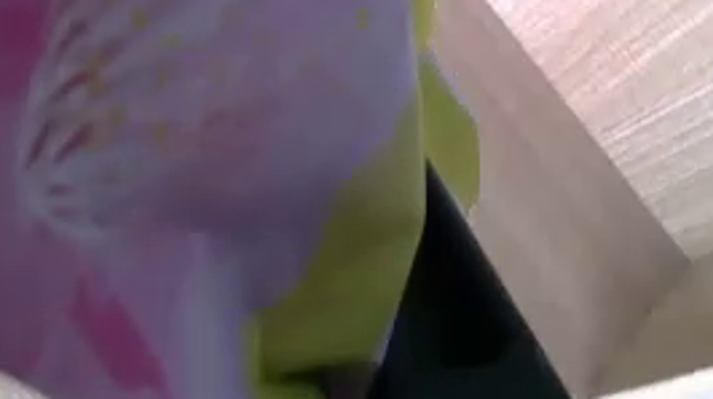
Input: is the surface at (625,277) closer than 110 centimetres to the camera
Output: yes
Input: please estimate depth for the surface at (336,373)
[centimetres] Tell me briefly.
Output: 8.6 centimetres from the camera.
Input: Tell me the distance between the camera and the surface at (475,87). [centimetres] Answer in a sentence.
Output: It's roughly 49.7 centimetres from the lens.
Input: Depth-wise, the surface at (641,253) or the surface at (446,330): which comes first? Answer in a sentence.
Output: It looks like the surface at (446,330) is nearer.
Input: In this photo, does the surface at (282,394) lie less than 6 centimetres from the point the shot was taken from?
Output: no
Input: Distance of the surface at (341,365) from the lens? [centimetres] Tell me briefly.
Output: Looks like 8.6 centimetres.
